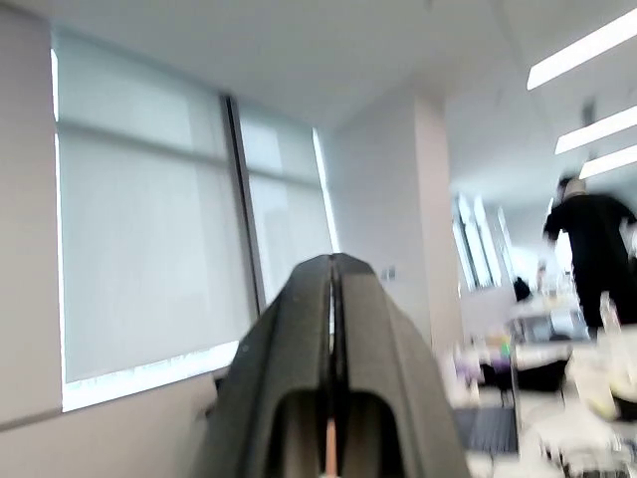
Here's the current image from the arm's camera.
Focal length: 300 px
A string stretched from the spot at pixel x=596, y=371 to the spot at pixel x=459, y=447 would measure 1.312 m.
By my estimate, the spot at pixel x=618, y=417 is 0.799 m from the camera.
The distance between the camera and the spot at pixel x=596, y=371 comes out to 0.972 m.
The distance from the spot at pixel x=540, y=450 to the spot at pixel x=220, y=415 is 0.995 m.
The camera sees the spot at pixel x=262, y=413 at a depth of 0.054 m.
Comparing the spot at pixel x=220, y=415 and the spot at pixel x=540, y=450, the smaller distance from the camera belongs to the spot at pixel x=220, y=415.
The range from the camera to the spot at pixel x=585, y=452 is 0.683 m.
